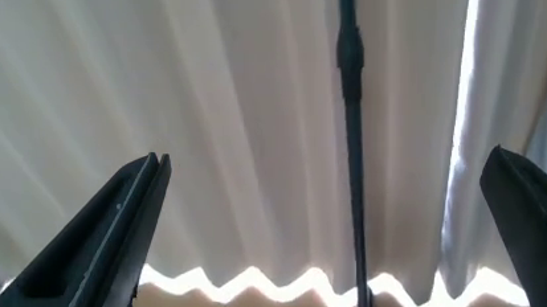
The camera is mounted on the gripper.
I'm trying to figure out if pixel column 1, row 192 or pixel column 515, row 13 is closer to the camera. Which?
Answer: Pixel column 515, row 13
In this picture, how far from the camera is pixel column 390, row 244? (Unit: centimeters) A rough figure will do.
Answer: 104 centimeters
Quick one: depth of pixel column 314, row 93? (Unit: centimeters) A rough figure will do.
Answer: 74 centimeters
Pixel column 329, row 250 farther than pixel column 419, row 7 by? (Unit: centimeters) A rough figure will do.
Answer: 40 centimeters
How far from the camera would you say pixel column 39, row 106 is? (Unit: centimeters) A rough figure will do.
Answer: 91 centimeters
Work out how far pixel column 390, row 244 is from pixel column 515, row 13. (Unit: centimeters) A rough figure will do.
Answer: 61 centimeters
